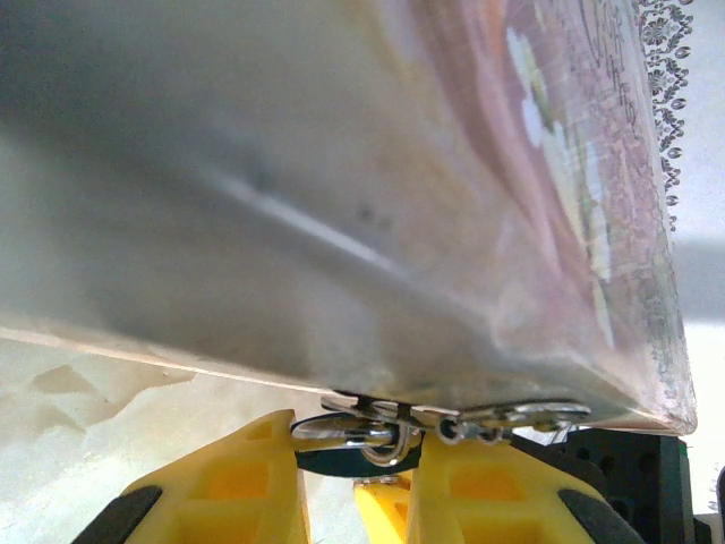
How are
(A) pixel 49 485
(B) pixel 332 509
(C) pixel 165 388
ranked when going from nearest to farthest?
(A) pixel 49 485
(C) pixel 165 388
(B) pixel 332 509

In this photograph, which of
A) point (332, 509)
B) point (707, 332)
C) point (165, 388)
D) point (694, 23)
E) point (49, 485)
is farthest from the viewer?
point (707, 332)

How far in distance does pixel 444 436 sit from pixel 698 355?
675mm

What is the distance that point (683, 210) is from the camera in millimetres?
566

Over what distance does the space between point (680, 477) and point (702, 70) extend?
0.591m

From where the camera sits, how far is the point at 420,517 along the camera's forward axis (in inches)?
2.29

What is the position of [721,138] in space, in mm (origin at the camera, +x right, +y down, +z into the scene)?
(442, -165, 532)

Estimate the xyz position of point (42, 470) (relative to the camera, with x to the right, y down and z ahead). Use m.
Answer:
(-0.083, 0.052, 0.116)

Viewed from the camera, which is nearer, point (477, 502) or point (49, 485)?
point (477, 502)

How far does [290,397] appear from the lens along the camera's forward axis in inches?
7.36

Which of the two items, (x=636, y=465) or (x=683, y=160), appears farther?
(x=683, y=160)

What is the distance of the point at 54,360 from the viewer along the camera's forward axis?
117 mm

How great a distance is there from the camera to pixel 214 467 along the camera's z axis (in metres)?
0.070

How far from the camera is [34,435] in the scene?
0.375 ft

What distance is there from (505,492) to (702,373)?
2.250 ft

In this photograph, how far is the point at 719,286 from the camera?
1.830ft

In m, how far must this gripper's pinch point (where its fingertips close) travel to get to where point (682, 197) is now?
0.644

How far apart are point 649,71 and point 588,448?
591mm

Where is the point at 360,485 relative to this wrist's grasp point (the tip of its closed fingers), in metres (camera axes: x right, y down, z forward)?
(0.001, 0.028, 0.038)

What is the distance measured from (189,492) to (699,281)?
691 millimetres

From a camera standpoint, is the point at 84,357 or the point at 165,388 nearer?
the point at 84,357

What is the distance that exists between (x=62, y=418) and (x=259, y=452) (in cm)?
7.9

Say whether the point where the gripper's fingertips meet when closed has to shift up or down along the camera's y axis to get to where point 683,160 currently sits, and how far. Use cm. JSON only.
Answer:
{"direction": "up", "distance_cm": 18.0}

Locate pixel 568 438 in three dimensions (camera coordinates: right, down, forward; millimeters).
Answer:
(83, 63, 172)

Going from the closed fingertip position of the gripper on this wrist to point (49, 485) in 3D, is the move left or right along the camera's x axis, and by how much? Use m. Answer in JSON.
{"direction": "left", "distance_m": 0.083}

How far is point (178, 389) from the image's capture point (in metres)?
0.146

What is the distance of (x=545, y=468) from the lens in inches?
2.72
